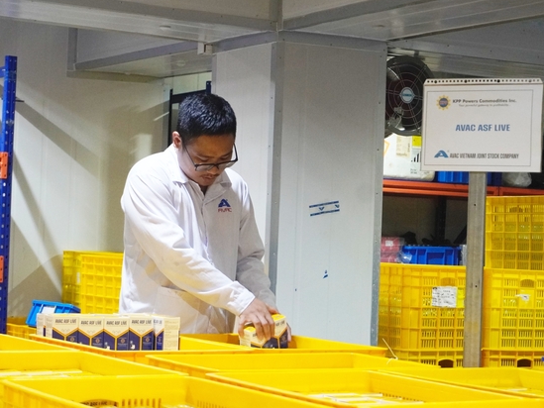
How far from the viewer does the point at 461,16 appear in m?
7.53

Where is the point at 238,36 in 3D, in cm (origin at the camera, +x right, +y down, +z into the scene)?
(-19, -95, 875)

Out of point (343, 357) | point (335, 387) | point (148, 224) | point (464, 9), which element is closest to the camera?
point (335, 387)

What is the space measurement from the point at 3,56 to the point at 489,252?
149 inches

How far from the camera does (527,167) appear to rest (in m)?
4.85

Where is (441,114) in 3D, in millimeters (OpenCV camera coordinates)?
(557, -295, 5078)

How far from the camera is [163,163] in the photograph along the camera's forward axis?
19.5 feet

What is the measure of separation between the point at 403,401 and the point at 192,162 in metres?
2.64

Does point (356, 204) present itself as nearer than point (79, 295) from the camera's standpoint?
Yes

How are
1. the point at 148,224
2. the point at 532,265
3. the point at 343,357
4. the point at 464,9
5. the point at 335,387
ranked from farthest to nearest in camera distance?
the point at 532,265
the point at 464,9
the point at 148,224
the point at 343,357
the point at 335,387

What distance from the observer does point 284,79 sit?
831 cm

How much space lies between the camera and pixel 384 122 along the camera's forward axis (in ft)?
29.6

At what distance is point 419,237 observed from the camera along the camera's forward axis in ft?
49.3

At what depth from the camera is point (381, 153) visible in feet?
28.9

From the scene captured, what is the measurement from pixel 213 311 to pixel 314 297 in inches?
102

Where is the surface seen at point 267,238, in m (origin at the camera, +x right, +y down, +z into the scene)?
(-0.03, 0.18, 8.33)

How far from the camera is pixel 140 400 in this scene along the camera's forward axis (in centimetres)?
308

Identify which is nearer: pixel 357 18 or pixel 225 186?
pixel 225 186

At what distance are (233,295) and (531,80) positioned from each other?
1.28 meters

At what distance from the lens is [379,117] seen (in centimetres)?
878

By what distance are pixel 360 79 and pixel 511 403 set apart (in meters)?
5.88

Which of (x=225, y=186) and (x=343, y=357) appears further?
(x=225, y=186)

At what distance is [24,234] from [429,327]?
128 inches
